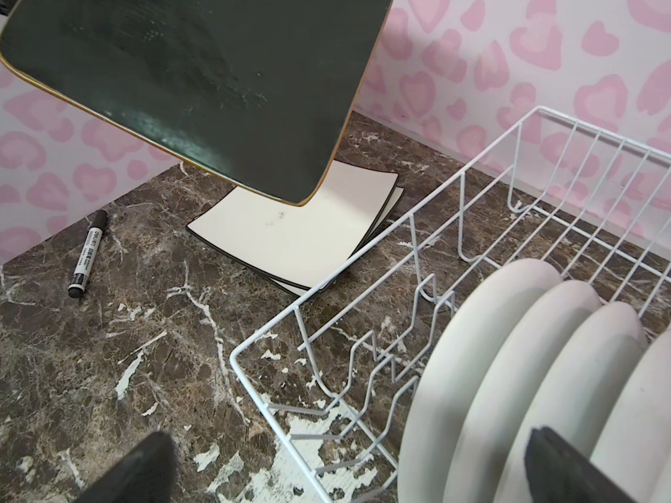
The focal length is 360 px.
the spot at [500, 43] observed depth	18 inches
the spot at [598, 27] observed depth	15 inches
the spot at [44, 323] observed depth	18 inches
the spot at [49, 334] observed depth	17 inches
